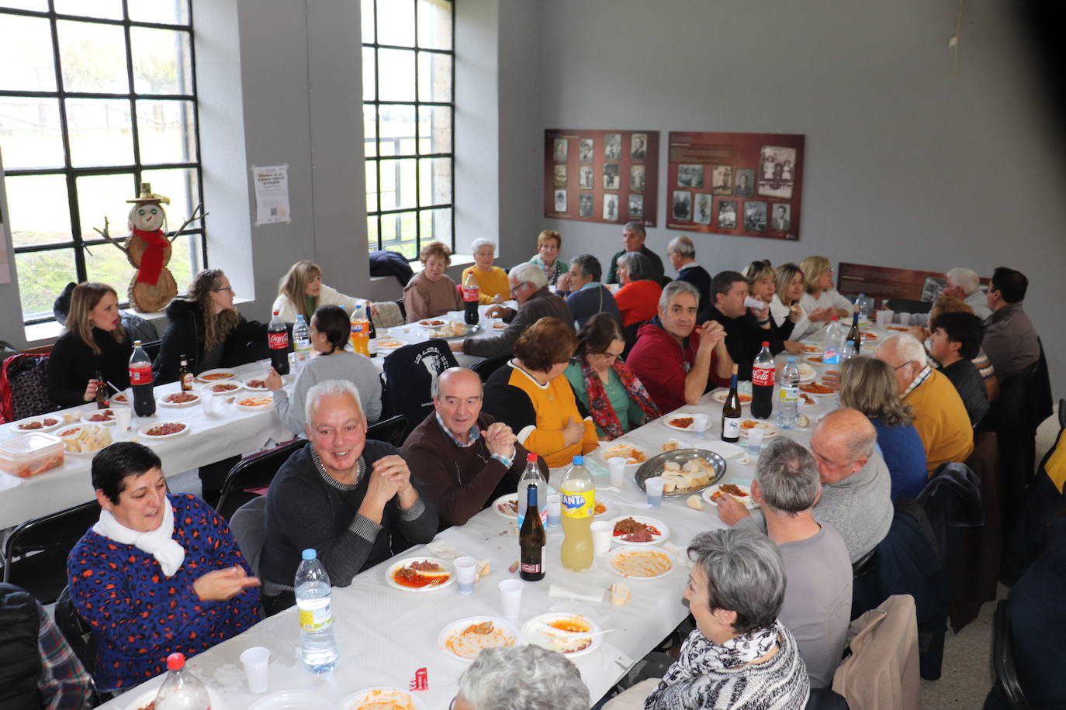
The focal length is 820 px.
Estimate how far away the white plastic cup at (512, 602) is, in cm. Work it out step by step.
Endpoints: (511, 578), (509, 620)
Actual size ~ 12.9 cm
Size in pixels = sqrt((511 - 509)**2 + (620 - 578)**2) = 42 px
Distance from the camera = focal length * actual size / size in pixels = 820 * 12.9 / 42 = 251.9 cm
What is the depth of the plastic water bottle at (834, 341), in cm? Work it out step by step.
Endpoints: (835, 319), (830, 364)
Actual size ~ 32.1 cm
Size in pixels = sqrt((835 - 830)**2 + (364 - 319)**2) = 45 px
Distance from the camera = focal length * actual size / size in pixels = 820 * 32.1 / 45 = 584.9 cm
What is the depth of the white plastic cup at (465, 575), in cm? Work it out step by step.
Endpoints: (464, 556), (469, 593)
Actual size ~ 12.2 cm
Size in pixels = sqrt((469 - 464)**2 + (593 - 556)**2) = 37 px
Distance from the camera = focal length * actual size / size in pixels = 820 * 12.2 / 37 = 270.4 cm
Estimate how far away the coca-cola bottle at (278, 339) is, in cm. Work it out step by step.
Endpoints: (277, 311), (280, 375)
Actual size ~ 40.5 cm
Size in pixels = sqrt((280 - 277)**2 + (375 - 311)**2) = 64 px
Distance from the camera = focal length * actual size / size in pixels = 820 * 40.5 / 64 = 518.9 cm
